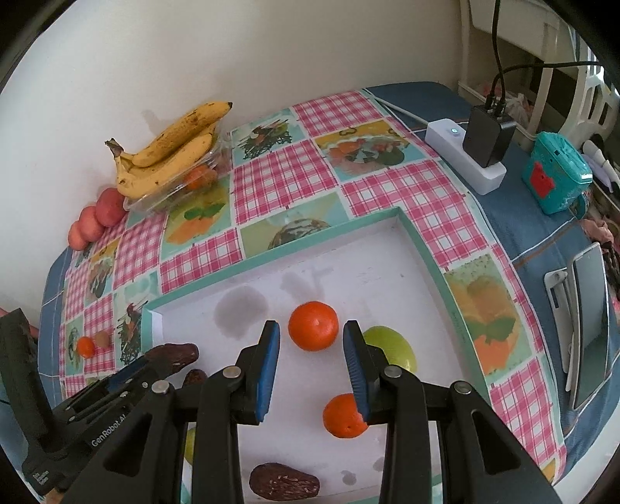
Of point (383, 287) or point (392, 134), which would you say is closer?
point (383, 287)

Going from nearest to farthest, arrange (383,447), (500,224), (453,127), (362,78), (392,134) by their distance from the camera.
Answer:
(383,447)
(500,224)
(453,127)
(392,134)
(362,78)

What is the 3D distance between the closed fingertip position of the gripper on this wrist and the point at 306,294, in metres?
0.083

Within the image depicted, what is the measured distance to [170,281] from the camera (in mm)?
256

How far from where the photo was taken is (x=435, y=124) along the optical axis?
236 mm

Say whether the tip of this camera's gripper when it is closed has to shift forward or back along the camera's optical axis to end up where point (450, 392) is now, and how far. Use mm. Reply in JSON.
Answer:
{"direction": "back", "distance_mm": 67}

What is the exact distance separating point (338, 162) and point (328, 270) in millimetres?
138

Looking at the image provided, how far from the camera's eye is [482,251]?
7.43 inches

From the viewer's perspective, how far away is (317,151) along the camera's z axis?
11.39 inches

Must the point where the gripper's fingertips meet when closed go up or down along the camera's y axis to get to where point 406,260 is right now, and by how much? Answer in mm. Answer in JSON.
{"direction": "up", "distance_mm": 42}

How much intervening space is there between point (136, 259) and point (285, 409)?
0.293 m

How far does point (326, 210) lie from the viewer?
9.44 inches

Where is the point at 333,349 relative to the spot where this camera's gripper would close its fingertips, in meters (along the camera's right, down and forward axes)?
(0.019, 0.032, 0.057)

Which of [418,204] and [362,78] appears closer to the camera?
[418,204]

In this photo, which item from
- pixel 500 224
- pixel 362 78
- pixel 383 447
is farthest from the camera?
pixel 362 78

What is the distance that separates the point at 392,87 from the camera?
337 mm

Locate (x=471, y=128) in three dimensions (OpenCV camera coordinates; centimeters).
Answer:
(17.3, -14.7, 17.7)

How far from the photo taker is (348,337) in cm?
10.1

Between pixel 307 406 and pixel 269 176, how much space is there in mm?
257

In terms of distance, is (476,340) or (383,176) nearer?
(476,340)

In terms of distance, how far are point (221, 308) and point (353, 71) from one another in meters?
0.440

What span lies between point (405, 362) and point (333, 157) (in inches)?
9.48

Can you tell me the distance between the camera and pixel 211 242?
0.257 metres

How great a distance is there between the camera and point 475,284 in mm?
179

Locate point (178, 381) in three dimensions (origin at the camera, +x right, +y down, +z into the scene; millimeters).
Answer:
(-136, 120, 201)

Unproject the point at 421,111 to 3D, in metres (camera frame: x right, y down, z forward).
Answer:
(0.181, -0.249, 0.292)

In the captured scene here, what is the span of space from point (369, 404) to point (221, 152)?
12.41 inches
